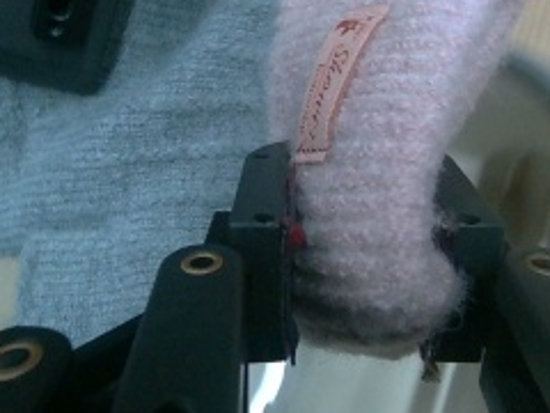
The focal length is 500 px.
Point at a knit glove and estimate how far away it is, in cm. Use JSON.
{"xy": [156, 159], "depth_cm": 13.7}
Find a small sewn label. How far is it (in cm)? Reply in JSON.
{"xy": [338, 86], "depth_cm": 9.0}
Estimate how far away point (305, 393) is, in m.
0.227
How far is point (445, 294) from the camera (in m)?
0.078
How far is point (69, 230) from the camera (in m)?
0.137
